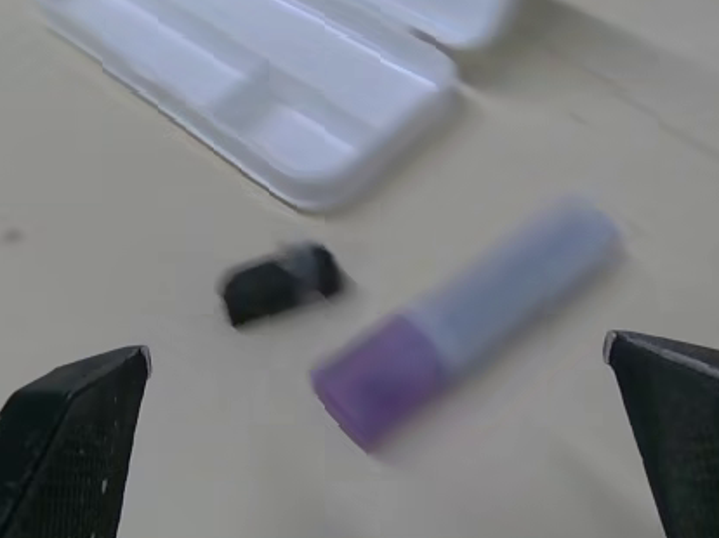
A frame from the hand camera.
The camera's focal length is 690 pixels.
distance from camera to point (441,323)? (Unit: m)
0.209 m.
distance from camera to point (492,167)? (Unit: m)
0.256 m.
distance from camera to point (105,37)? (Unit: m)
0.293 m.
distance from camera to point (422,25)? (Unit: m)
0.283 m.
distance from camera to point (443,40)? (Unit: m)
0.280 m.
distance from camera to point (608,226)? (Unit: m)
0.236 m.
